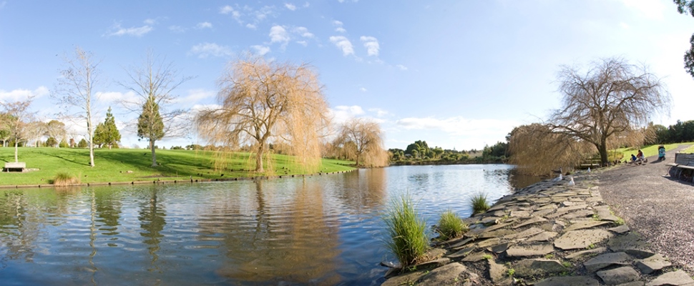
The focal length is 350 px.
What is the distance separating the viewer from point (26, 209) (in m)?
12.2

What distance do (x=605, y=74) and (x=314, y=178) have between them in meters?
23.1

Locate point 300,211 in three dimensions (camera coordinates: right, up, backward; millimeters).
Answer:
(-1572, -2353, -11789)

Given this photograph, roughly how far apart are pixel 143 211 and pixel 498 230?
36.4 ft

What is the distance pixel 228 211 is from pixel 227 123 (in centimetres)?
1658

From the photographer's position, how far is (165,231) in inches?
350

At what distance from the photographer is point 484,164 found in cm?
6681

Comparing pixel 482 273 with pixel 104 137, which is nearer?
pixel 482 273

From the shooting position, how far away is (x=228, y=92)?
27391mm

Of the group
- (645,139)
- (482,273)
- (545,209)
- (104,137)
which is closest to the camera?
(482,273)

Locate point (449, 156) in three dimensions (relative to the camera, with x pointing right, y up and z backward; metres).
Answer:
(23.57, -3.04, -79.44)

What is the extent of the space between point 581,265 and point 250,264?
16.4 feet

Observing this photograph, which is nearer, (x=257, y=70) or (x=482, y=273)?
(x=482, y=273)

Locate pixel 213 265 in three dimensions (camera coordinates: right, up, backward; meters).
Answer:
(-2.37, -2.18, -6.14)

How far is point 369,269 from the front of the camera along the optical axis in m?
5.97

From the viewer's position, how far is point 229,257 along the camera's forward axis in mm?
6625

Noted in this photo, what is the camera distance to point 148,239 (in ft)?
26.2

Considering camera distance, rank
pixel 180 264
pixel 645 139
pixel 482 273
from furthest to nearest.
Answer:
pixel 645 139 → pixel 180 264 → pixel 482 273

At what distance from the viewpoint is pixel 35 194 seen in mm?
16984

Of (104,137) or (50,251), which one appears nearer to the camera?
(50,251)

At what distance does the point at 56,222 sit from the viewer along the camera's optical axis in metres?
9.78

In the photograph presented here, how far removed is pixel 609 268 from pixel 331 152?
191ft

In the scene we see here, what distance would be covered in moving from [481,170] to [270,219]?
36.1 metres
